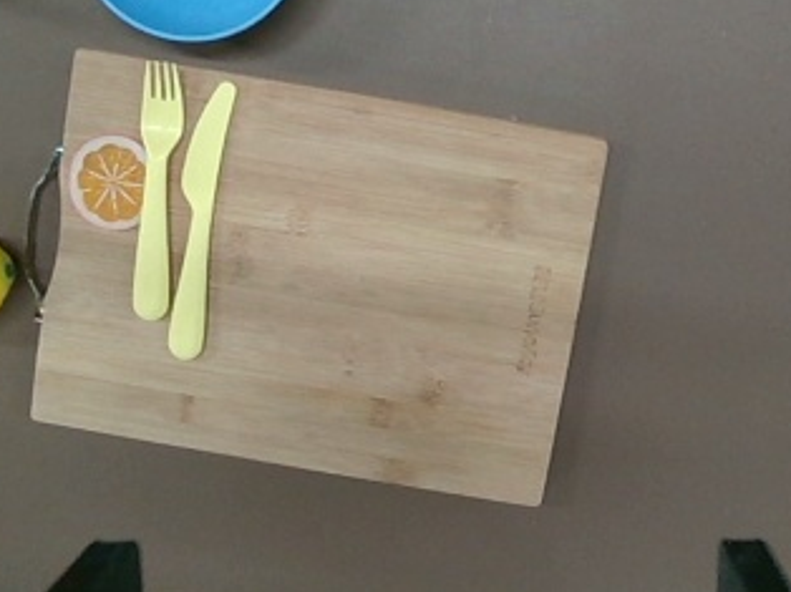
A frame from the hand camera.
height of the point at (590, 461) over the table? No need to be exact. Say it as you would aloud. Zero centimetres
